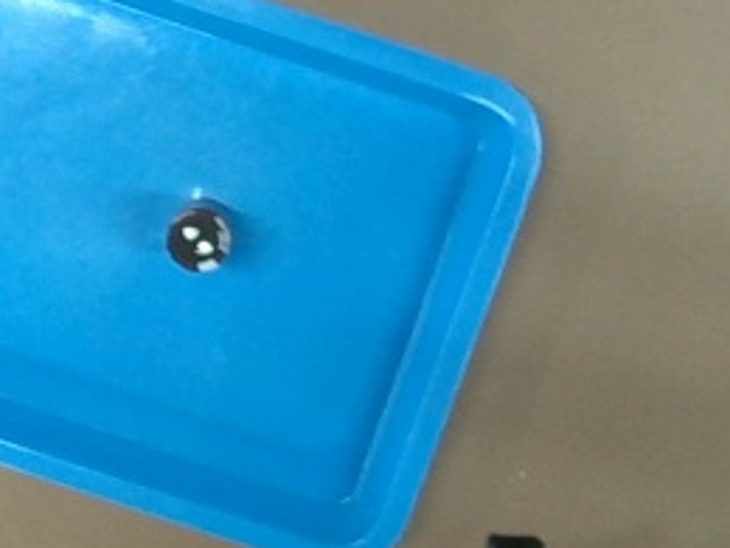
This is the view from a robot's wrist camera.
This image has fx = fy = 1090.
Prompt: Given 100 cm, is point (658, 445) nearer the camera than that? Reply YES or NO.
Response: YES

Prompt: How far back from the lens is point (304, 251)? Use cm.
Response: 57.0 cm.

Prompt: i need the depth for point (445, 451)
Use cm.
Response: 60.2 cm from the camera.

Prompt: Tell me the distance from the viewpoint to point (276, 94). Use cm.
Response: It's roughly 55.1 cm from the lens.

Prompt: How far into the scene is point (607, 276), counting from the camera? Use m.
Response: It's 0.589 m away.

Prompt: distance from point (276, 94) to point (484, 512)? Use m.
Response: It's about 0.252 m.

